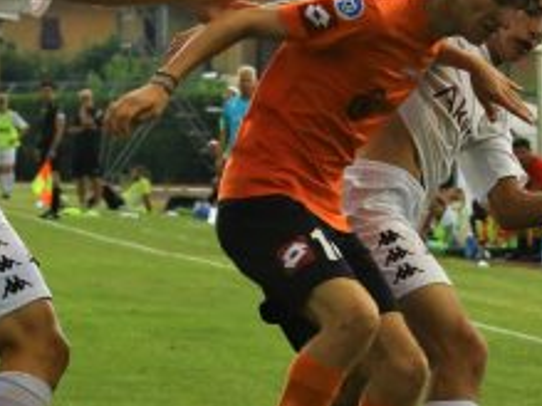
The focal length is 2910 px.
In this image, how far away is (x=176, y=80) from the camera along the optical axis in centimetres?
786

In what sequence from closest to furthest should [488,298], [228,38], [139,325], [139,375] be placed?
[228,38]
[139,375]
[139,325]
[488,298]

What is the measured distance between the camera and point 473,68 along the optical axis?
8.73 metres

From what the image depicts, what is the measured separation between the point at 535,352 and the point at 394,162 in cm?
931

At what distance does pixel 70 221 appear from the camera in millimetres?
42733

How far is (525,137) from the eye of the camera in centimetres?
3474

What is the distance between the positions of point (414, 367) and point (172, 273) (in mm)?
19041

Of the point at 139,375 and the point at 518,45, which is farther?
the point at 139,375

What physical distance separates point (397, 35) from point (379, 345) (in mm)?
881

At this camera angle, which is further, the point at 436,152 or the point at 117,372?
the point at 117,372

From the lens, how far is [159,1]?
298 inches

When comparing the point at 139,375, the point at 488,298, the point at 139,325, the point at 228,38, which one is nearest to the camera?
the point at 228,38

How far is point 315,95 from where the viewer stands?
8.33m

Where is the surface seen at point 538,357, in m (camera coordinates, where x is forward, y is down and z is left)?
(17.76, 0.95, -1.64)

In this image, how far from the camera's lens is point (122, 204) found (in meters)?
48.9

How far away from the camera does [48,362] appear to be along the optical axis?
8.03 metres

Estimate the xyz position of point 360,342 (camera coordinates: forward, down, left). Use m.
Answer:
(8.12, 0.39, -0.25)

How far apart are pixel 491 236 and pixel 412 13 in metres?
25.3

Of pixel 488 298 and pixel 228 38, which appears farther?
pixel 488 298

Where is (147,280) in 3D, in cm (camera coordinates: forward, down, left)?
(2587, 69, 110)

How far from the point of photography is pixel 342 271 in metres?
8.22

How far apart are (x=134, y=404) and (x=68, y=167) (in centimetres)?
5485

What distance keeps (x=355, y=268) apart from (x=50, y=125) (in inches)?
1559
